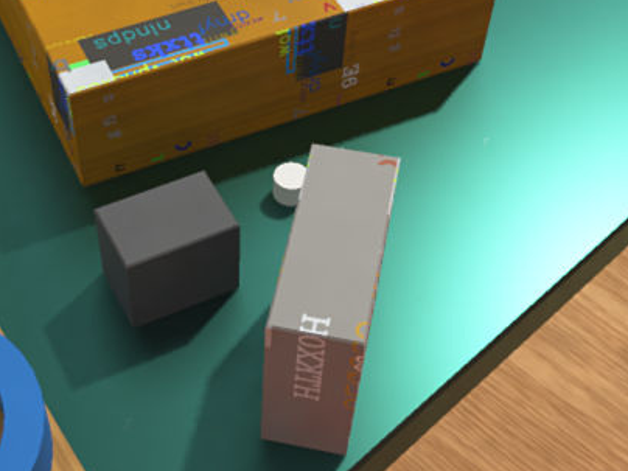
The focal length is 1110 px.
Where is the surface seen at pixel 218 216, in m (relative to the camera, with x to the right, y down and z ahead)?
(-0.037, -0.007, 0.428)

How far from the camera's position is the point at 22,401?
387 millimetres

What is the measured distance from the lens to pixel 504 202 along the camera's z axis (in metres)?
0.49

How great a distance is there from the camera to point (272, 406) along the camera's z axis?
392mm

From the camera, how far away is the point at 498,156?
0.51 meters

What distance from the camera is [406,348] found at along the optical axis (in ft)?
1.45

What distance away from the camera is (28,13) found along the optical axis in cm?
47.6

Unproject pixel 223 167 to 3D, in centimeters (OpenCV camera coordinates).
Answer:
(-4.1, -3.1, 50.0)

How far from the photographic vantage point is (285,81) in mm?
499

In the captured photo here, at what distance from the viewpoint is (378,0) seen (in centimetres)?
49.2
